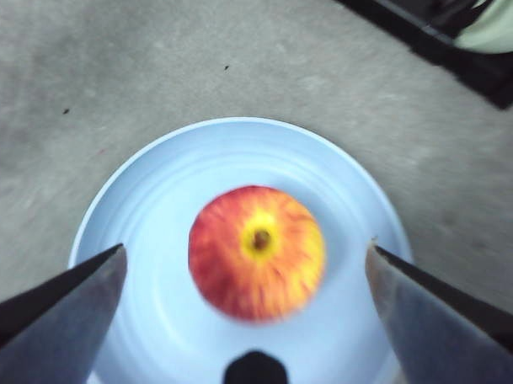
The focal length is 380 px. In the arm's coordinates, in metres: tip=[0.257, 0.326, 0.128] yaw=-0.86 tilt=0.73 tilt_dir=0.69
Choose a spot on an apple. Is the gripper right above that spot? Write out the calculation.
Apple: at (257, 253)
Spot straight below the gripper: (247, 271)
Offset right in the picture ≈ 0.005 m
Offset up in the picture ≈ 0.009 m
Picture right, in the arm's axes = (cos(yaw), sin(yaw)) = (cos(-0.86), sin(-0.86)) = (0.652, -0.758)
Picture up, in the arm's axes = (-sin(yaw), cos(yaw)) = (0.758, 0.652)
Move = offset right * picture right + offset up * picture up = 0.005 * (0.652, -0.758) + 0.009 * (0.758, 0.652) = (0.010, 0.002) m
Goal = tip + move = (0.257, 0.326) + (0.010, 0.002) = (0.267, 0.328) m
Distance to move = sqrt(0.010^2 + 0.002^2) = 0.010 m
Lined up (within 0.02 m)? 0.010 < 0.02, so yes
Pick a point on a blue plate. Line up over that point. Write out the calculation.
Blue plate: at (168, 338)
Spot straight below the gripper: (247, 271)
Offset right in the picture ≈ -0.047 m
Offset up in the picture ≈ -0.031 m
Picture right, in the arm's axes = (cos(yaw), sin(yaw)) = (cos(-0.86), sin(-0.86)) = (0.652, -0.758)
Picture up, in the arm's axes = (-sin(yaw), cos(yaw)) = (0.758, 0.652)
Move = offset right * picture right + offset up * picture up = -0.047 * (0.652, -0.758) + (-0.031) * (0.758, 0.652) = (-0.054, 0.015) m
Goal = tip + move = (0.257, 0.326) + (-0.054, 0.015) = (0.203, 0.341) m
Distance to move = sqrt((-0.054)^2 + 0.015^2) = 0.056 m
Lined up before moving (within 0.02 m)? 0.056 >= 0.02, so no
